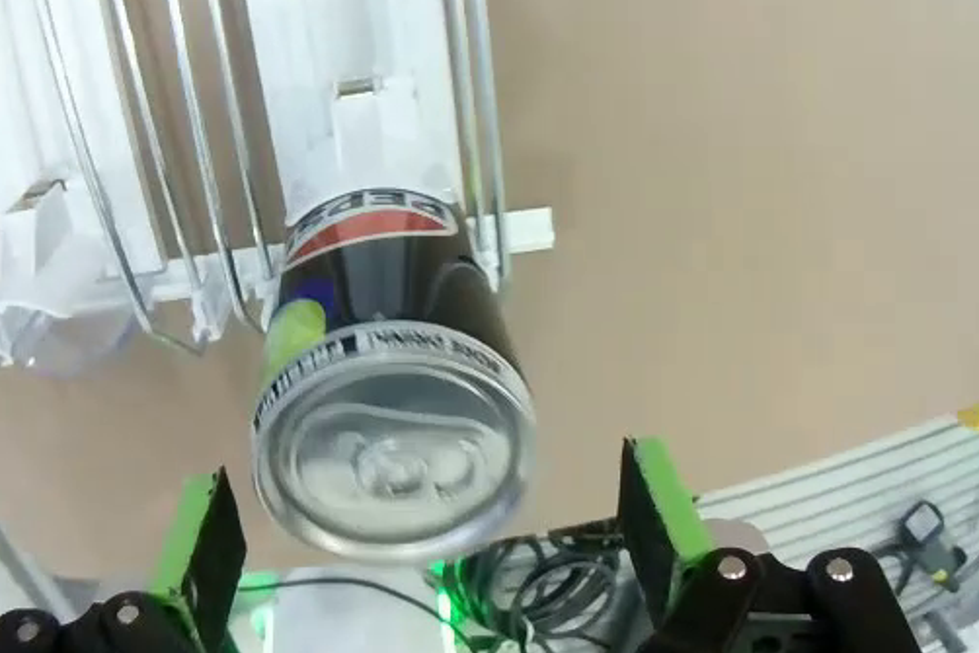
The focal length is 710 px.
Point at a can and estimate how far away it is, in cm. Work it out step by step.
Pixel: (392, 420)
Endpoints: (264, 376), (521, 376)
Size in the image = 521 - 264 = 257 px
True size ≈ 4.7 cm
Depth = focal length × true size / size in the image = 710 × 4.7 / 257 = 13.0 cm
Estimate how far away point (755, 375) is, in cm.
30.8
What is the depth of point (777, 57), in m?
0.245
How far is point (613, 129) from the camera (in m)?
0.256
